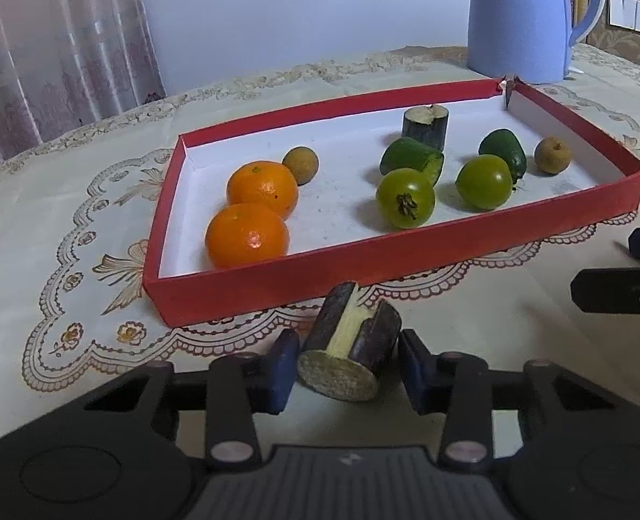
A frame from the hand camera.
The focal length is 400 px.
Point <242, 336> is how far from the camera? approximately 18.5 centimetres
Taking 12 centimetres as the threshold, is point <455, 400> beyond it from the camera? no
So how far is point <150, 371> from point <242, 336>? approximately 9.2 centimetres
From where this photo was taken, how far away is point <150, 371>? approximately 9.3 centimetres
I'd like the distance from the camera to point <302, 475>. approximately 5.7 centimetres
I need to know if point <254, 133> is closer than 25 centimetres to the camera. no
